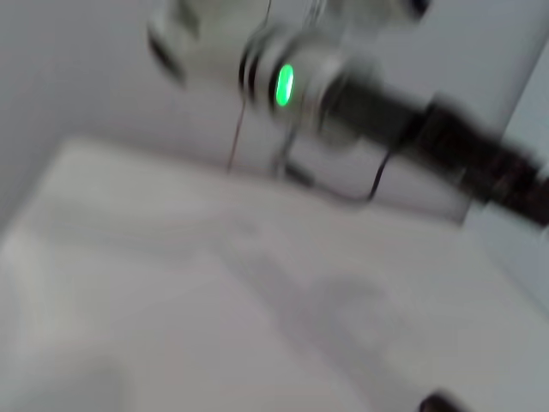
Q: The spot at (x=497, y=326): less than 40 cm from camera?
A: no
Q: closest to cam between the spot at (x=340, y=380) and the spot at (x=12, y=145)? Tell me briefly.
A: Going with the spot at (x=340, y=380).
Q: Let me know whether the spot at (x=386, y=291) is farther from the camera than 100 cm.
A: no
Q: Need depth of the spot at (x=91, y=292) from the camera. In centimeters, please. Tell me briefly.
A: Approximately 39.6 cm.
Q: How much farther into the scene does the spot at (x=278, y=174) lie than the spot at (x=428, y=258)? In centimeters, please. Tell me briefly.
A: Around 11.6 cm deeper.
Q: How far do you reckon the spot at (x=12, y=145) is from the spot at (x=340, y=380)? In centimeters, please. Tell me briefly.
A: roughly 54.4 cm
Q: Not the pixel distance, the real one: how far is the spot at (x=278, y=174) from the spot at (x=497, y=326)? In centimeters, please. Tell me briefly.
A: Just about 34.8 cm.
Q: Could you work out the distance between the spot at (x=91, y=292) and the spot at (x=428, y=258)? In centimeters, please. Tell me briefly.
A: 39.2 cm or so.
